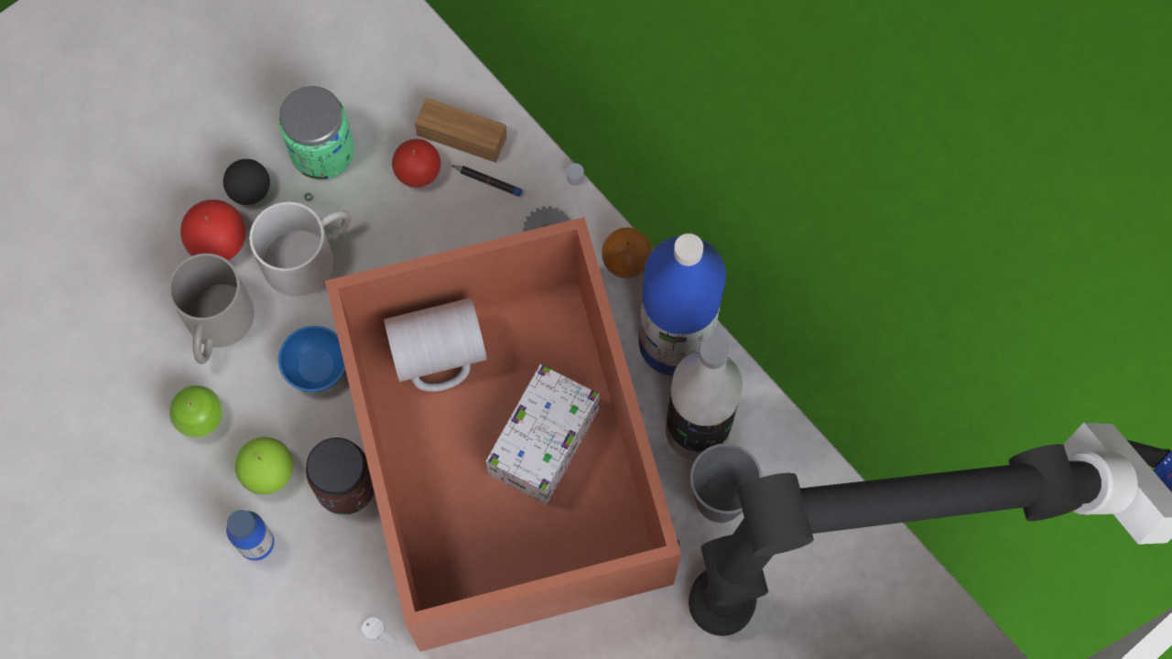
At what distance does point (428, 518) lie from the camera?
7.056ft

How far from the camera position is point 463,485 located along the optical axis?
216.3 centimetres

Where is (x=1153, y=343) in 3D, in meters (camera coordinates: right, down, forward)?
(0.883, 0.022, 2.883)

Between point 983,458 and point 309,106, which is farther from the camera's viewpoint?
point 983,458

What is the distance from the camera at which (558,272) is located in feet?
7.22

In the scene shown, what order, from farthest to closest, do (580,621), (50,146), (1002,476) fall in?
(50,146)
(580,621)
(1002,476)

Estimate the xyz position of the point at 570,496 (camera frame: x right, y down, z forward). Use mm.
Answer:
(-18, 195, 2159)

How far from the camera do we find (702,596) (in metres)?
2.09

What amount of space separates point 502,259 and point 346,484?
0.31m

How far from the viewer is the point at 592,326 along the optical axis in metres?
2.19

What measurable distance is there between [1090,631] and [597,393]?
102.3cm

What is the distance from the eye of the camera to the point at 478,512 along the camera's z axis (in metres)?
2.15

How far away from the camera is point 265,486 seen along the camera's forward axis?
2118mm

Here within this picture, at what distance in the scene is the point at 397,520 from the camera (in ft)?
6.90

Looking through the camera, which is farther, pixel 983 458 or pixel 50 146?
pixel 983 458

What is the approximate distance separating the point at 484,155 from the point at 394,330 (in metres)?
0.29

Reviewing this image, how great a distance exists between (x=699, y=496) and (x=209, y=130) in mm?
765
